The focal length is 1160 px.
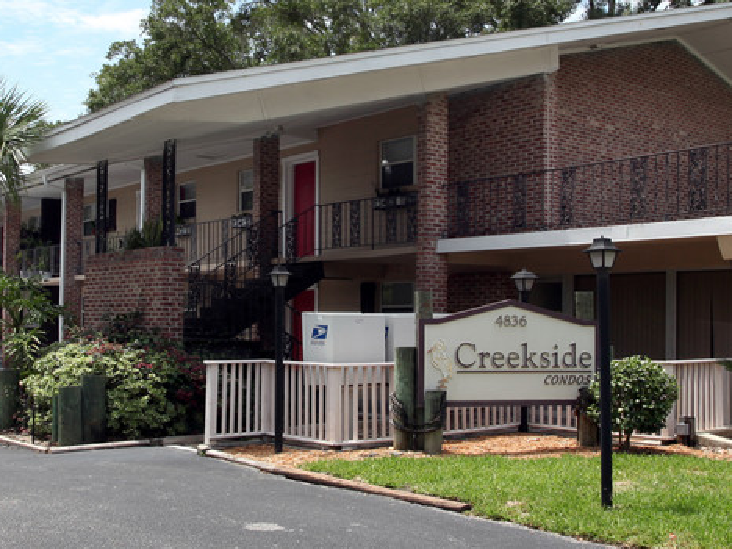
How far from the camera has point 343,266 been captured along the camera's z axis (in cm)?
1969

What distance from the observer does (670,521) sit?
28.9 ft

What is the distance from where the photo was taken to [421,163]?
16853 millimetres

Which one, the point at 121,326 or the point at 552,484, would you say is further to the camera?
the point at 121,326

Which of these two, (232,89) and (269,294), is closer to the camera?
(232,89)

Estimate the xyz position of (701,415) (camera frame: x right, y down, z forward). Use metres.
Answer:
(3.98, 1.65, 14.38)

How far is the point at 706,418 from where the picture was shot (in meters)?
14.5

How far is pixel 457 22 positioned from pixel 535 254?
17549 millimetres

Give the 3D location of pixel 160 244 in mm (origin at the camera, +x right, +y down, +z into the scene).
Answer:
(-3169, -463, 17714)

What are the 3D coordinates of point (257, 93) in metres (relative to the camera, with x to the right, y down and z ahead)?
(-1.48, -2.46, 15.50)

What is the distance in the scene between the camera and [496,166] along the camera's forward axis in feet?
57.8

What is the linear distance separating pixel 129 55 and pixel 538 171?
81.3 ft

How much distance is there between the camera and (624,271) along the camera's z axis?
17.9 m

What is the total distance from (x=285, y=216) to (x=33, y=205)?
13161 millimetres

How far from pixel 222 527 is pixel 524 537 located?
84.7 inches

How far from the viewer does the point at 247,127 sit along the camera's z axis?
61.3 feet

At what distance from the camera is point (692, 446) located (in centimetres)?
1398

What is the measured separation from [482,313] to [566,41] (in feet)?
17.8

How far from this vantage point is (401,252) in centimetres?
1793

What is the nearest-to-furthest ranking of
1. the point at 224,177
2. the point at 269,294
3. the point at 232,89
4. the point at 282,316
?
1. the point at 282,316
2. the point at 232,89
3. the point at 269,294
4. the point at 224,177

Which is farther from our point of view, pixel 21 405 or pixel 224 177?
pixel 224 177

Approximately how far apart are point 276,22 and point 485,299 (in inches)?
799

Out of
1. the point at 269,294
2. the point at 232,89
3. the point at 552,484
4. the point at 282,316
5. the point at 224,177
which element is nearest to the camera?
the point at 552,484
